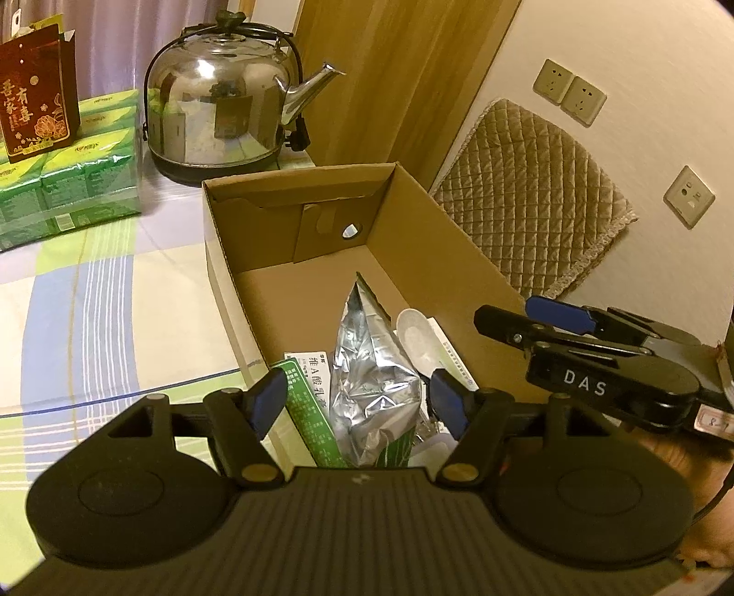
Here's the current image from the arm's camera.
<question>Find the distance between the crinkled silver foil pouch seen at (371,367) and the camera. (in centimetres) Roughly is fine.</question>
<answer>roughly 25 centimetres</answer>
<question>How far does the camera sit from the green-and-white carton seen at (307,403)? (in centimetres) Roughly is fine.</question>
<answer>roughly 22 centimetres</answer>
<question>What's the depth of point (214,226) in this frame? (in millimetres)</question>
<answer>roughly 233 millimetres</answer>
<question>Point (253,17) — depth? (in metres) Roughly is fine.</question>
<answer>roughly 0.62 metres</answer>
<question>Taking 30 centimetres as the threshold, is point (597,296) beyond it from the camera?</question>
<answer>yes</answer>
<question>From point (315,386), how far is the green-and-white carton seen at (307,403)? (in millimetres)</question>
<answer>roughly 69 millimetres</answer>
